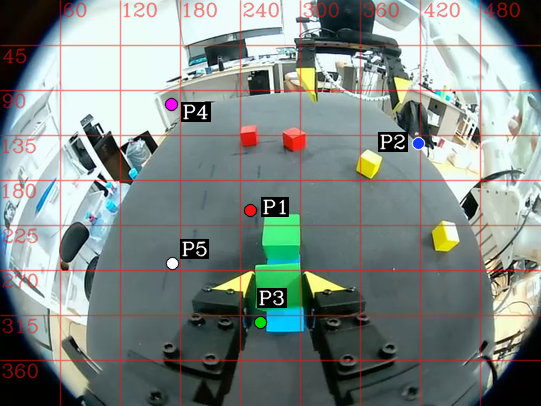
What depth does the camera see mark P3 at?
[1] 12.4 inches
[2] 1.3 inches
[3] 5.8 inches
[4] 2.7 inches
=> [3] 5.8 inches
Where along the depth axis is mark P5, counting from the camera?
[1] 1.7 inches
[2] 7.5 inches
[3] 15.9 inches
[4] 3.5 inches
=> [2] 7.5 inches
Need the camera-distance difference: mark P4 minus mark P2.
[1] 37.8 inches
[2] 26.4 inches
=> [1] 37.8 inches
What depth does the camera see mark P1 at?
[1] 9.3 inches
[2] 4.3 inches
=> [1] 9.3 inches
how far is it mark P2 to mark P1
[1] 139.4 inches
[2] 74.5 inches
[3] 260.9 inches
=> [2] 74.5 inches
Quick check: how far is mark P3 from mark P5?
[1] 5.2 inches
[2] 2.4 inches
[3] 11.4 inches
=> [1] 5.2 inches
